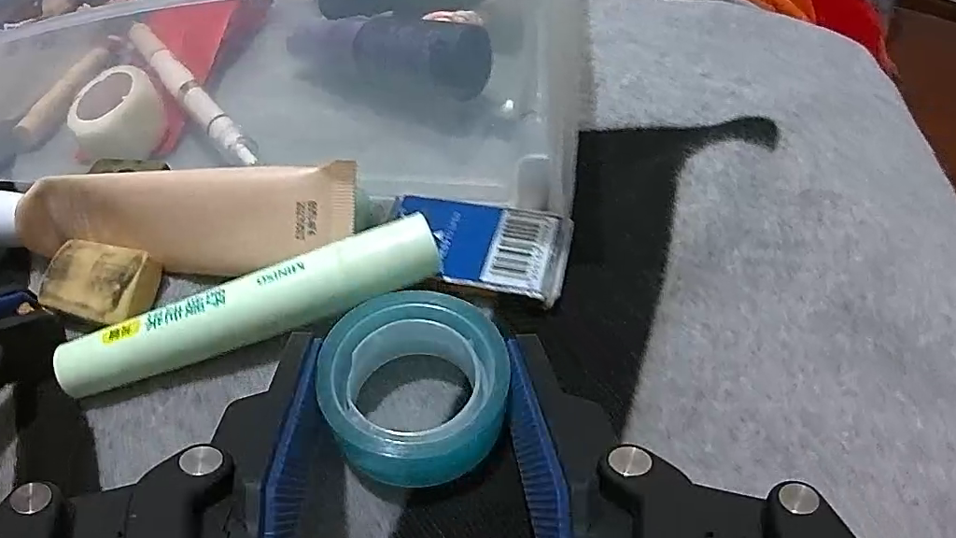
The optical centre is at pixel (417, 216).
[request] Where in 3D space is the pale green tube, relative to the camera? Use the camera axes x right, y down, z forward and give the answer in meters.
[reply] -0.020, 0.017, 0.131
